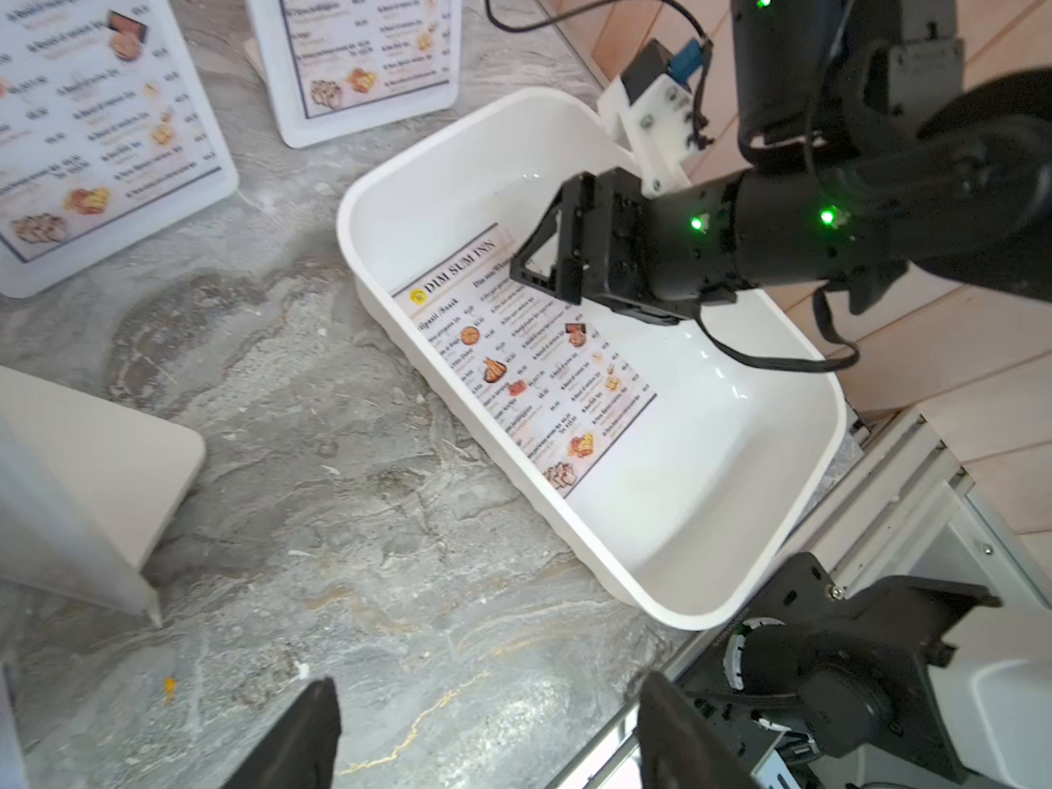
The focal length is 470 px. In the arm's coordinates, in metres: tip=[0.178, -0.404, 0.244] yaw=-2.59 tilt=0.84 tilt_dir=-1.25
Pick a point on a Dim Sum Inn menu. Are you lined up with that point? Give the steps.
Dim Sum Inn menu: pixel (543, 370)
Where the gripper would land, going straight down: (399, 636)
Offset right in the image ≈ 0.102 m
Offset up in the image ≈ 0.184 m
Image right, in the arm's axes = (cos(yaw), sin(yaw)) = (cos(-2.59), sin(-2.59)) = (-0.852, -0.524)
Image up, in the arm's axes = (-sin(yaw), cos(yaw)) = (0.524, -0.852)
Move = offset right · image right + offset up · image up = 0.102 · (-0.852, -0.524) + 0.184 · (0.524, -0.852) = (0.010, -0.210) m
Goal = tip + move = (0.178, -0.404) + (0.010, -0.210) = (0.188, -0.614) m
Distance to move = √(0.010² + (-0.210)²) = 0.210 m
Lined up (within 0.02 m)? 0.210 ≥ 0.02, so no
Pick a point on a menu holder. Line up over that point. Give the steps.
Menu holder: pixel (360, 56)
Where the gripper would land, going straight down: (399, 636)
Offset right in the image ≈ -0.058 m
Offset up in the image ≈ 0.388 m
Image right, in the arm's axes = (cos(yaw), sin(yaw)) = (cos(-2.59), sin(-2.59)) = (-0.852, -0.524)
Image up, in the arm's axes = (-sin(yaw), cos(yaw)) = (0.524, -0.852)
Move = offset right · image right + offset up · image up = -0.058 · (-0.852, -0.524) + 0.388 · (0.524, -0.852) = (0.253, -0.300) m
Goal = tip + move = (0.178, -0.404) + (0.253, -0.300) = (0.431, -0.704) m
Distance to move = √(0.253² + (-0.300)²) = 0.392 m
Lined up already (within 0.02 m)? 0.392 ≥ 0.02, so no
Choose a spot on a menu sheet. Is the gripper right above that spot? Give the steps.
Menu sheet: pixel (30, 91)
Where the gripper would land, going straight down: (399, 636)
Offset right in the image ≈ -0.216 m
Offset up in the image ≈ 0.257 m
Image right, in the arm's axes = (cos(yaw), sin(yaw)) = (cos(-2.59), sin(-2.59)) = (-0.852, -0.524)
Image up, in the arm's axes = (-sin(yaw), cos(yaw)) = (0.524, -0.852)
Move = offset right · image right + offset up · image up = -0.216 · (-0.852, -0.524) + 0.257 · (0.524, -0.852) = (0.319, -0.106) m
Goal = tip + move = (0.178, -0.404) + (0.319, -0.106) = (0.497, -0.510) m
Distance to move = √(0.319² + (-0.106)²) = 0.336 m
Lined up (within 0.02 m)? 0.336 ≥ 0.02, so no
